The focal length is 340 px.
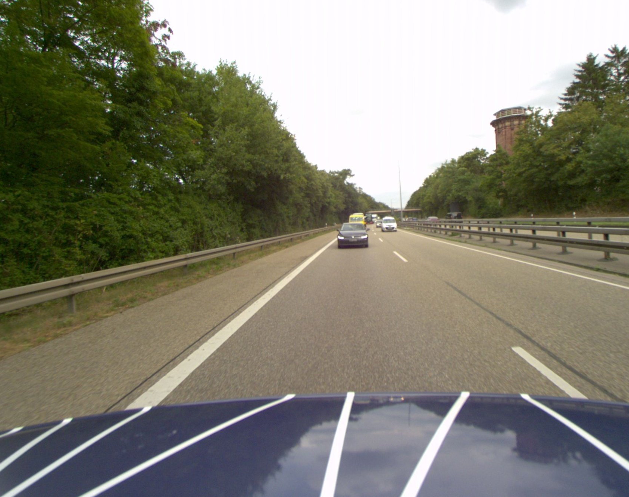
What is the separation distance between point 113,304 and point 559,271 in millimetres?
10847

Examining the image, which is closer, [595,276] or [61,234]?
[595,276]

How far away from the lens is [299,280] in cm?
980

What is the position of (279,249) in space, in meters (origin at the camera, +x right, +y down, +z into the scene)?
(-1.96, -0.02, 20.49)

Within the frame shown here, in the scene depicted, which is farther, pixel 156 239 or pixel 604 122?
pixel 604 122

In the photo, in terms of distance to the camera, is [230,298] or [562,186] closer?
[230,298]

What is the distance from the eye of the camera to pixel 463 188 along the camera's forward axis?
74.9 metres

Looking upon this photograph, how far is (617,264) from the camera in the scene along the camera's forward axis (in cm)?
846

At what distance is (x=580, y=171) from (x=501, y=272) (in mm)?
36757

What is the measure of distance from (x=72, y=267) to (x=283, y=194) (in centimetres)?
1717

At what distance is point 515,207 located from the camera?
50.1 meters

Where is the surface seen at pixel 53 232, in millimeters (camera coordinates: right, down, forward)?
(-7520, -513, 10782)

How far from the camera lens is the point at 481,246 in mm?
16204

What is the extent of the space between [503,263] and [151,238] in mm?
12679

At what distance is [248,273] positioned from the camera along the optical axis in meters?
11.7

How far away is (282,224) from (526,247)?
2394 centimetres

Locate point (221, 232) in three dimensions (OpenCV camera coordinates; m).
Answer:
(-4.82, -0.92, 18.67)

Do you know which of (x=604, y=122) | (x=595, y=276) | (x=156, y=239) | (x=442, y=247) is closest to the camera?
(x=595, y=276)

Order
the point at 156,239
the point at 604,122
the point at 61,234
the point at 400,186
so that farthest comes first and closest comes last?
1. the point at 400,186
2. the point at 604,122
3. the point at 156,239
4. the point at 61,234

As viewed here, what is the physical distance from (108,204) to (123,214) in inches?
22.2

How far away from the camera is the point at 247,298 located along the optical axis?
26.1 ft

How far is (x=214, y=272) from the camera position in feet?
39.0

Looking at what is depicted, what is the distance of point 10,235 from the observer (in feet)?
28.7
